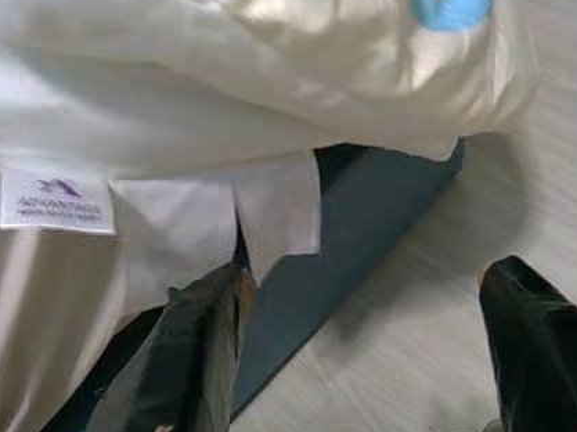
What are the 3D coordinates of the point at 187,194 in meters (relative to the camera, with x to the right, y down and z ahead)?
(-0.043, -0.009, 0.242)

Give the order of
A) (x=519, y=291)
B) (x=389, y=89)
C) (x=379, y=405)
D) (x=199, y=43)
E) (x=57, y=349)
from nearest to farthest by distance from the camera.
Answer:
1. (x=519, y=291)
2. (x=199, y=43)
3. (x=389, y=89)
4. (x=57, y=349)
5. (x=379, y=405)

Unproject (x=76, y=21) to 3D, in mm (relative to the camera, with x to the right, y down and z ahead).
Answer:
(-59, -54, 159)

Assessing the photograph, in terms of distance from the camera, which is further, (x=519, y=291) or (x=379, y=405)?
(x=379, y=405)

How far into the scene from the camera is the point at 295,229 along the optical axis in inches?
12.35

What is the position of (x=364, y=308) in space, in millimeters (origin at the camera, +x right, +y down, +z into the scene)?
(77, 92, 559)

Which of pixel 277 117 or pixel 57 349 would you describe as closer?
pixel 277 117

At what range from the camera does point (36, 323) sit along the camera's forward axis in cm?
28.4

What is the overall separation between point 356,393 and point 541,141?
326 mm

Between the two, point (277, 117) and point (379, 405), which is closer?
point (277, 117)

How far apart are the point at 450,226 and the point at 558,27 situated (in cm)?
29.9

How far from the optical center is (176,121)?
0.690ft

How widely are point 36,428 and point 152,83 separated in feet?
0.792

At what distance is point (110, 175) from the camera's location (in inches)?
8.58

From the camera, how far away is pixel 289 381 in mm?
548

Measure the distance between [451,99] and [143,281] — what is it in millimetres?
166

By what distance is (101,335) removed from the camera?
13.01 inches

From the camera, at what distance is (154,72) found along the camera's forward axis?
0.188 meters

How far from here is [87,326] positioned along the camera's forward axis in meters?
0.315

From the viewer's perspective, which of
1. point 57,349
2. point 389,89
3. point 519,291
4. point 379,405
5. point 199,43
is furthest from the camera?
point 379,405

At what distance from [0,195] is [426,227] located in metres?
0.453

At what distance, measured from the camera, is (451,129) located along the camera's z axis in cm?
27.6

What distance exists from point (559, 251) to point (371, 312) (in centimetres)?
18.8
